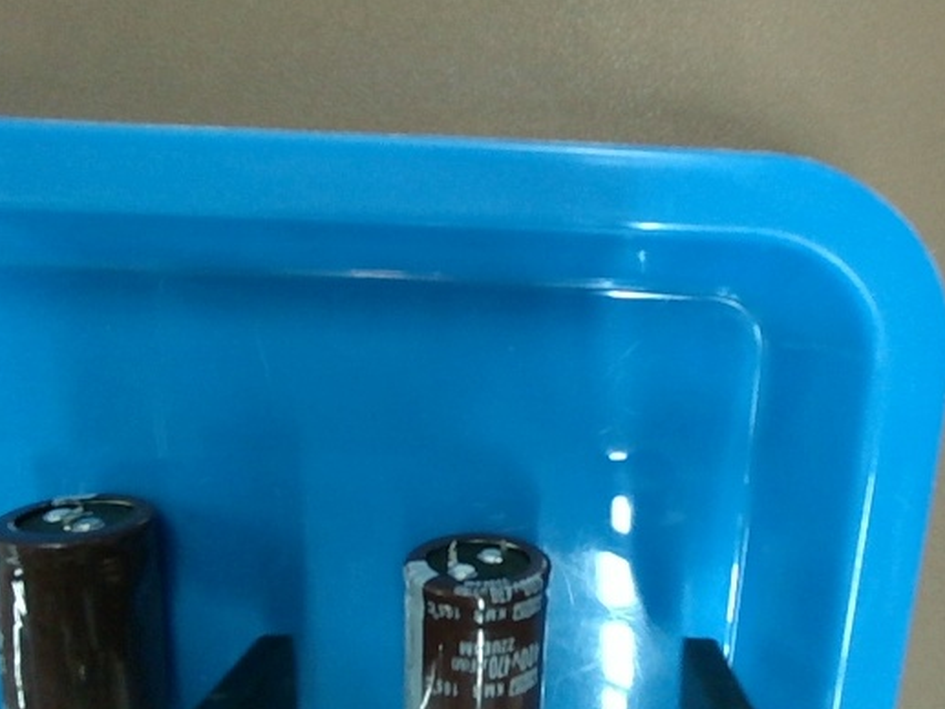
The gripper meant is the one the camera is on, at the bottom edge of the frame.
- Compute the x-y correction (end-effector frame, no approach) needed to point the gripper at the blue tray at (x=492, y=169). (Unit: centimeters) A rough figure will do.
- 0cm right and 11cm up to line up with the blue tray at (x=492, y=169).
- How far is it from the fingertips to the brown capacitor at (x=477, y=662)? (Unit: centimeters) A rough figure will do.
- I estimate 3cm.
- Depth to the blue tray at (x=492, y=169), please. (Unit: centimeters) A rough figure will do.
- Approximately 12cm.
